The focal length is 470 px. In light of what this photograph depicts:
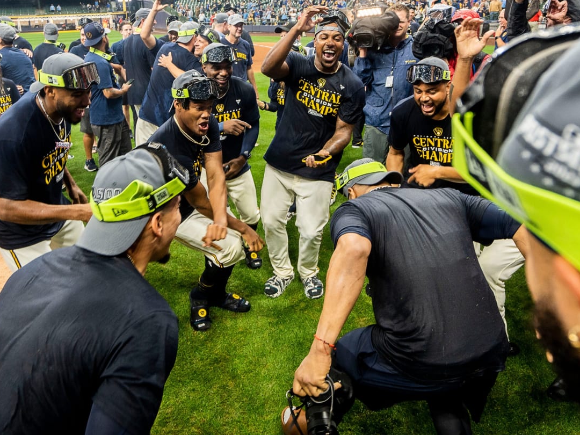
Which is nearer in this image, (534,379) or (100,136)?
(534,379)

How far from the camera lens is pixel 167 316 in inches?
79.9

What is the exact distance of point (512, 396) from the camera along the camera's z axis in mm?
3837

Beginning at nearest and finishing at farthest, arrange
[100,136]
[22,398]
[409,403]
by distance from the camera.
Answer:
[22,398], [409,403], [100,136]

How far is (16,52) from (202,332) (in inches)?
285

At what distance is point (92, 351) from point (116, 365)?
4.4 inches

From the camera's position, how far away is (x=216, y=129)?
4.88 metres

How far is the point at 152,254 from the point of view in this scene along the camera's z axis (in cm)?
234

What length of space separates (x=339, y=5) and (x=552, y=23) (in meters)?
34.8

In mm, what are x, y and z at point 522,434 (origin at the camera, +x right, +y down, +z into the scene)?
(1726, 1607, 3492)

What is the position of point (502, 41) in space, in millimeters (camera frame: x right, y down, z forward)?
(3228, -2675, 7137)

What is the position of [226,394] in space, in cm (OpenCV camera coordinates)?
(-53, 147, 387)

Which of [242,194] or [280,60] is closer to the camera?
[280,60]

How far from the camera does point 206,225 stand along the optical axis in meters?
4.61

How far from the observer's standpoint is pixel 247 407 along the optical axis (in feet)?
12.3

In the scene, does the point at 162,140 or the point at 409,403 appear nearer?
the point at 409,403

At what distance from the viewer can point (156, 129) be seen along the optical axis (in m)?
6.82

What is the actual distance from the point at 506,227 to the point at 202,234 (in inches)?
108

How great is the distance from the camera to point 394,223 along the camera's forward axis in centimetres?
268

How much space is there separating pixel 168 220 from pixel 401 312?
1.38 m

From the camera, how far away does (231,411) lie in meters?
3.71

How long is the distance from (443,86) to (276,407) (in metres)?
3.15

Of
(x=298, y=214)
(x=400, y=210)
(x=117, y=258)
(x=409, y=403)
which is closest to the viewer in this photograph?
(x=117, y=258)
